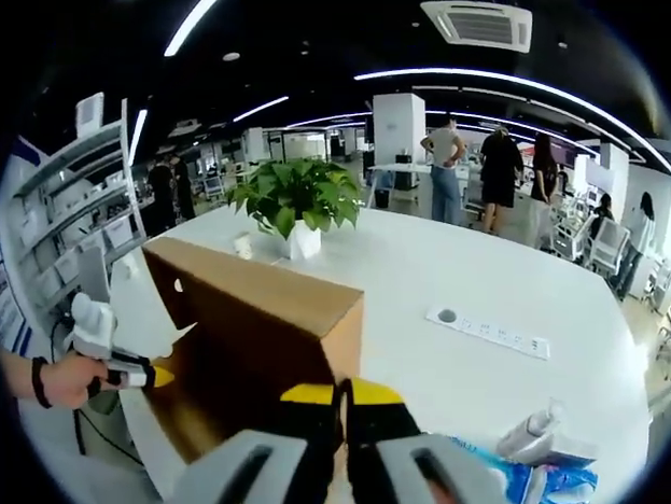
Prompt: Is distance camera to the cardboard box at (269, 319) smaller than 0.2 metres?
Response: yep

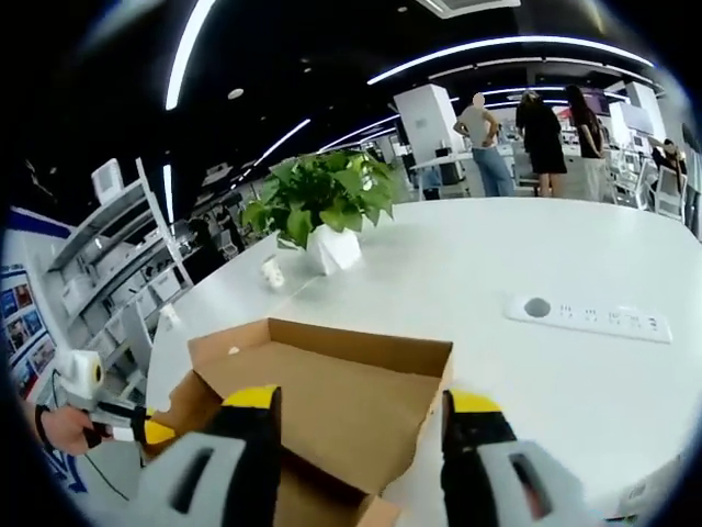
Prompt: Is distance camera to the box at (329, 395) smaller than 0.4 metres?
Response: yep

